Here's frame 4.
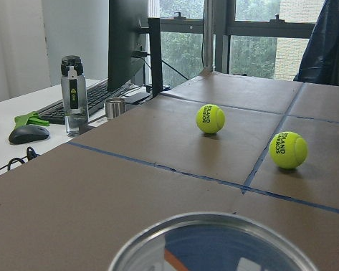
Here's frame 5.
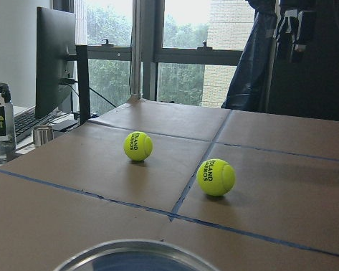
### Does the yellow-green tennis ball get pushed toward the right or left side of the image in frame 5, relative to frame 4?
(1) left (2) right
1

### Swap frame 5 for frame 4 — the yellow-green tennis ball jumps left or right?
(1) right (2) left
1

